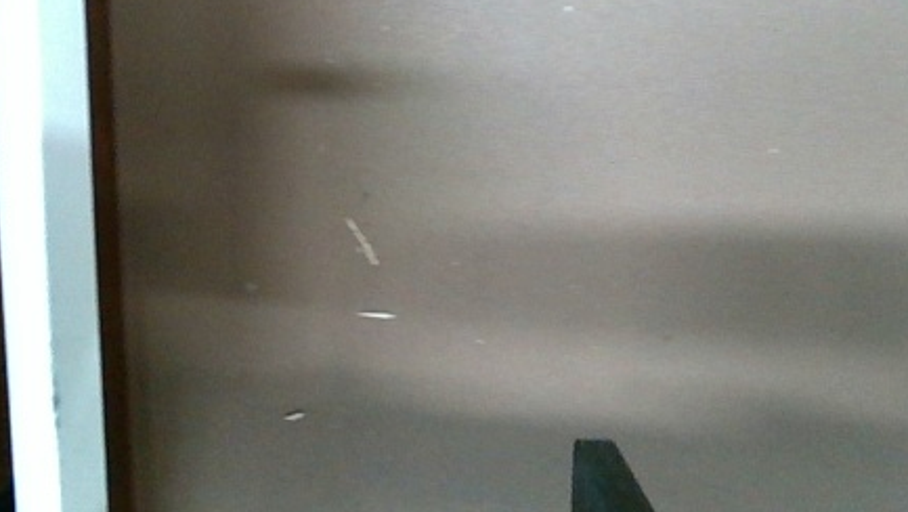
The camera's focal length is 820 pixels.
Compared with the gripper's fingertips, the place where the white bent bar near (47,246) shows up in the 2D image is higher.
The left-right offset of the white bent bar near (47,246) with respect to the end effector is 3.7cm left.
